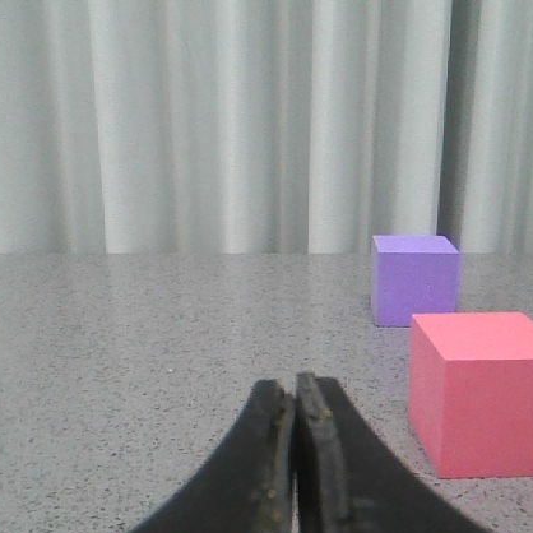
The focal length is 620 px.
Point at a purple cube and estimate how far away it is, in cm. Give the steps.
Pixel: (415, 268)
Opposite edges: (372, 280), (458, 280)
Apparent span = 458 - 372 = 86 px
Physical span ≈ 6.5 cm
Depth = focal length * physical span / apparent span = 620 * 6.5 / 86 = 46.9 cm
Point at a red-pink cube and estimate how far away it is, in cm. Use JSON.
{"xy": [491, 379], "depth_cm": 28.4}
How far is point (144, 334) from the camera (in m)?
0.477
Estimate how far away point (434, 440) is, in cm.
30.4
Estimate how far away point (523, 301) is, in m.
0.549
